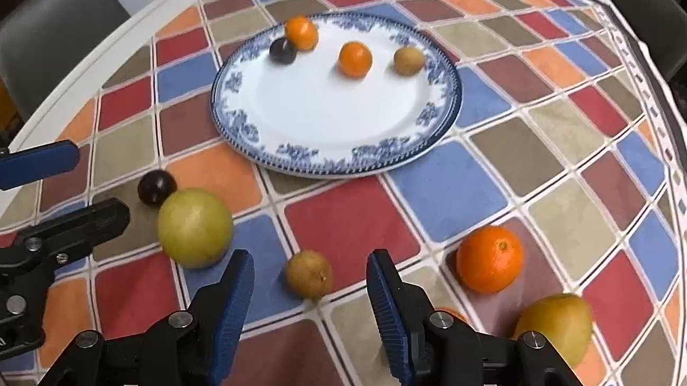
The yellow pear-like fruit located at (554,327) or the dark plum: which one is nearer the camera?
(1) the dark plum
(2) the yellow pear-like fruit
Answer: (2) the yellow pear-like fruit
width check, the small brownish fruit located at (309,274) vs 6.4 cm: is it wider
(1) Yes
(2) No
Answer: (2) No
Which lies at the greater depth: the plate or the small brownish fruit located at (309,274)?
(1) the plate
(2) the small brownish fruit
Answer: (1) the plate
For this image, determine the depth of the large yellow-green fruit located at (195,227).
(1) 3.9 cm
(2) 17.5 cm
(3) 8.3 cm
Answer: (2) 17.5 cm
